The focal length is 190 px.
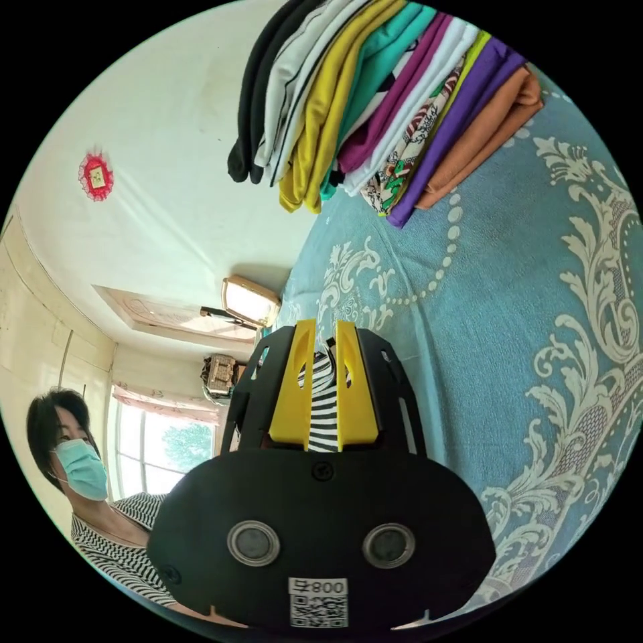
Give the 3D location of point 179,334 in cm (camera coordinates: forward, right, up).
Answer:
(222.0, -207.0, -11.7)

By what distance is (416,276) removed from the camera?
0.233 meters

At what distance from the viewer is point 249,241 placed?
0.903m

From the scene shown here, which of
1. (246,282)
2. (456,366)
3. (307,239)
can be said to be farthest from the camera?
(246,282)

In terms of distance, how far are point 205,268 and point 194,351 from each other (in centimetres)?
215.7

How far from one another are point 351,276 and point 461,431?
353 millimetres

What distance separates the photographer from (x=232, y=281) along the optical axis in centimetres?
109.1

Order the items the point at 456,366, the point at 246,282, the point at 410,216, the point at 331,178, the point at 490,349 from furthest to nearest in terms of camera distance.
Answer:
the point at 246,282 > the point at 410,216 > the point at 331,178 > the point at 456,366 > the point at 490,349

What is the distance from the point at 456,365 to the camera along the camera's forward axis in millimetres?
160

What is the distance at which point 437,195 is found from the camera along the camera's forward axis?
0.187 m

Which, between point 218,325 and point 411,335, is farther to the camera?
point 218,325

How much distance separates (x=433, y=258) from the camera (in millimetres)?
206

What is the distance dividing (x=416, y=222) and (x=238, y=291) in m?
1.179

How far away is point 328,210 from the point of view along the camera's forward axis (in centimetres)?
60.6

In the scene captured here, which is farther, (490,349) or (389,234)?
(389,234)

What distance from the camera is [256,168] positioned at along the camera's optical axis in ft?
0.550

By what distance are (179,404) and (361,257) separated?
3902 mm

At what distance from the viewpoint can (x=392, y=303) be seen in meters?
0.272

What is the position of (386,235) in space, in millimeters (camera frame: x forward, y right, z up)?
(305, 113, 164)

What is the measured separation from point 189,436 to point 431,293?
4243 millimetres

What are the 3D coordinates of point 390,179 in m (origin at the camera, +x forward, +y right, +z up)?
(0.167, 0.076, 0.168)

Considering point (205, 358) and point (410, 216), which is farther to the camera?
point (205, 358)

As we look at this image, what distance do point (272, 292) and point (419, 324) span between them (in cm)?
111.1
